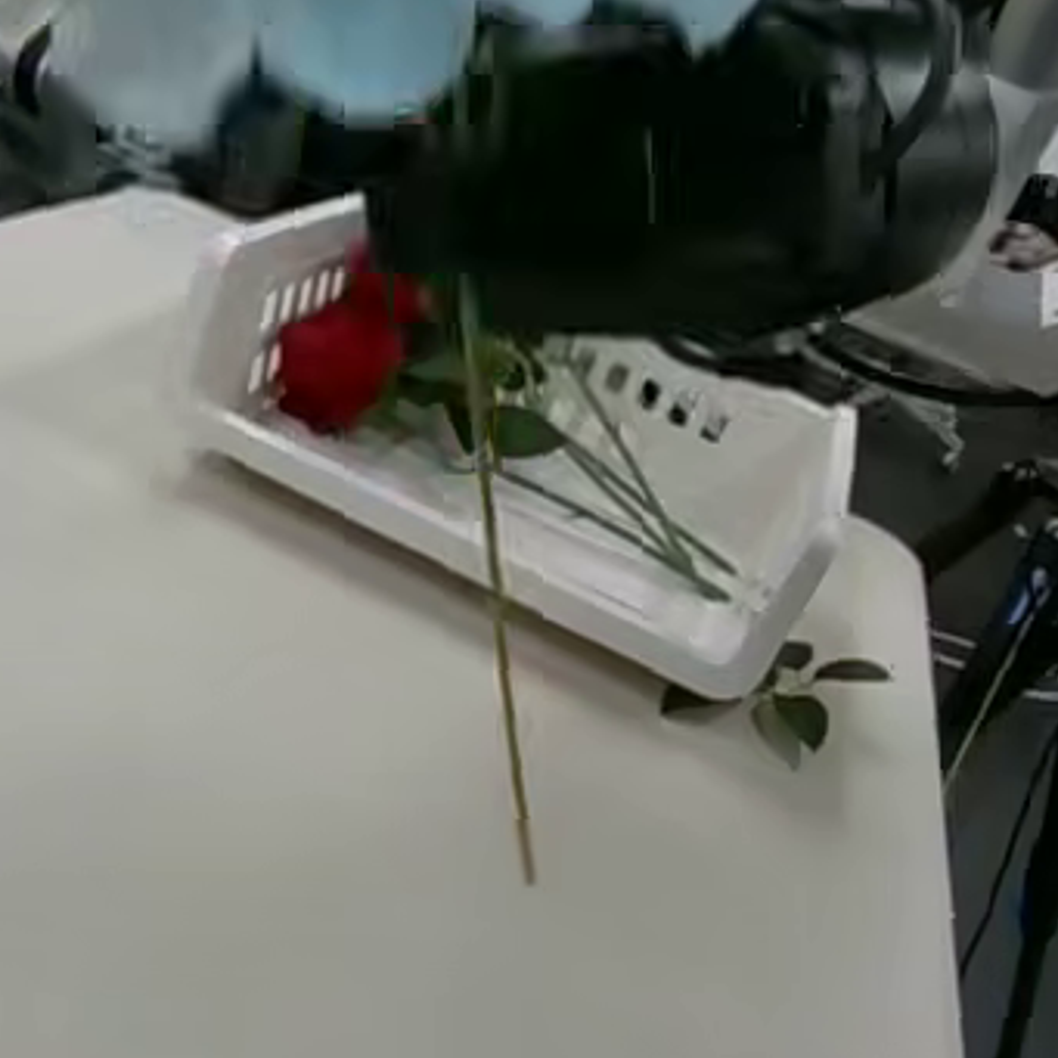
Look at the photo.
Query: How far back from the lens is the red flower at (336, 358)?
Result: 72.6 centimetres
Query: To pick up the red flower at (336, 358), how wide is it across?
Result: 8.1 centimetres
